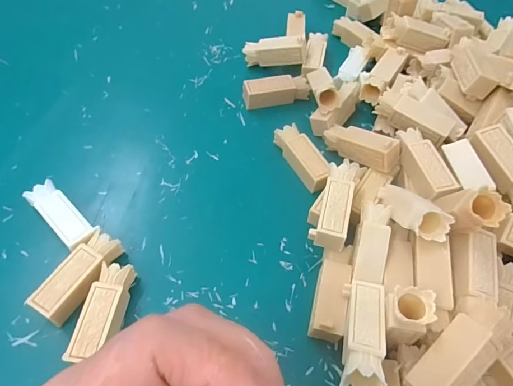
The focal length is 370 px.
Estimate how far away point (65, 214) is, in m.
0.257
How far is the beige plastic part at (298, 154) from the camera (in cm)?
30.9
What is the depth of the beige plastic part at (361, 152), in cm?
30.3
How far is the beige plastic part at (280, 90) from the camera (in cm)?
35.3
